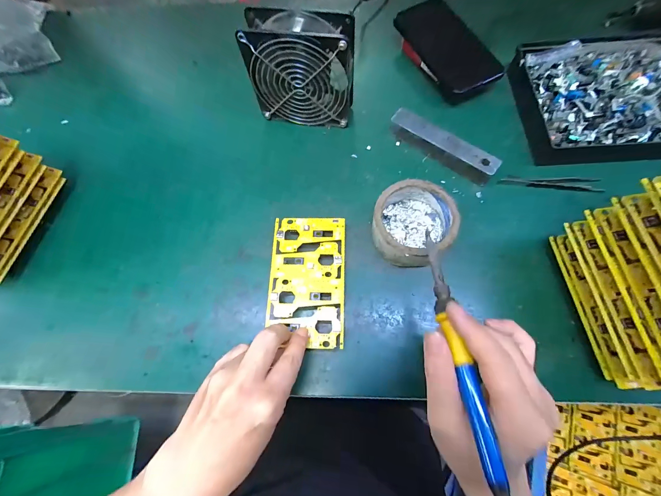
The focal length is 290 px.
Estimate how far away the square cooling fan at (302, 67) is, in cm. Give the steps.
Edge pixels: (294, 9), (295, 124)
True span ≈ 13.8 cm
Apparent span = √((295 - 294)² + (124 - 9)²) = 115 px
Depth = focal length · true span / apparent span = 290 · 13.8 / 115 = 34.8 cm
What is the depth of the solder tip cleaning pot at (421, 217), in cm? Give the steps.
Edge pixels: (371, 223), (460, 223)
True span ≈ 9.7 cm
Apparent span = 460 - 371 = 89 px
Depth = focal length · true span / apparent span = 290 · 9.7 / 89 = 31.6 cm
